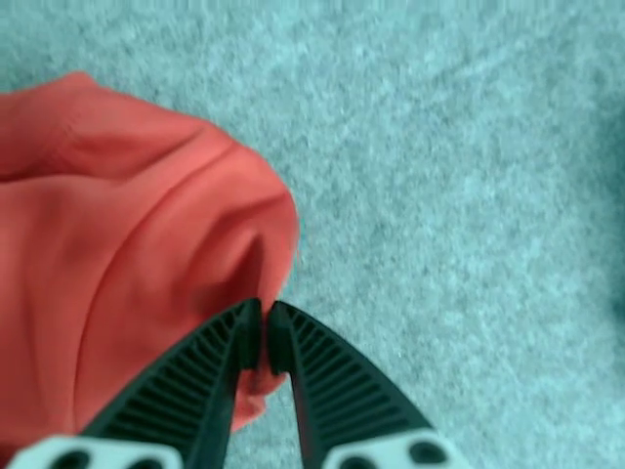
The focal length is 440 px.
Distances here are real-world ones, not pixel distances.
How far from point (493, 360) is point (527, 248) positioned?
45 mm

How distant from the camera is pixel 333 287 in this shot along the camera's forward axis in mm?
173

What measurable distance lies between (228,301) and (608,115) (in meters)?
0.15

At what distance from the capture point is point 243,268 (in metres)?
0.15

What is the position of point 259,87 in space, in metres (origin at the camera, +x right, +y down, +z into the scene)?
(-0.023, -0.057, 0.169)

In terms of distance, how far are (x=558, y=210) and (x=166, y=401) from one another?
150 millimetres

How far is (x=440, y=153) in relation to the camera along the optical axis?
0.17 metres

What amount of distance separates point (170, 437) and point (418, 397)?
11.6cm

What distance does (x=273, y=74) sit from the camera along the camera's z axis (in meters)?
0.17

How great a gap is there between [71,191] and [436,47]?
13.7 centimetres

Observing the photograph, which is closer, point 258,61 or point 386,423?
point 386,423

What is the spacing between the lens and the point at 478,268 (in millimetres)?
169

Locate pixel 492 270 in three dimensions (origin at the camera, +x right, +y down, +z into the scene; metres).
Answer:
(0.066, 0.014, 0.169)

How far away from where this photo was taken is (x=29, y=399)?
0.15m

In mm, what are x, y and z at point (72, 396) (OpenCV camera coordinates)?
(-80, 53, 144)

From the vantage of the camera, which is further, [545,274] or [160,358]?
[545,274]

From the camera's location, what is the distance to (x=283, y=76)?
16.8 cm

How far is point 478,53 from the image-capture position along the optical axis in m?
0.16

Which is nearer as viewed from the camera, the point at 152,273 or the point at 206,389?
the point at 206,389

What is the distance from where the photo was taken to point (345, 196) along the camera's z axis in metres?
0.17

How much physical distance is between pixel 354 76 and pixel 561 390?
14.4 centimetres
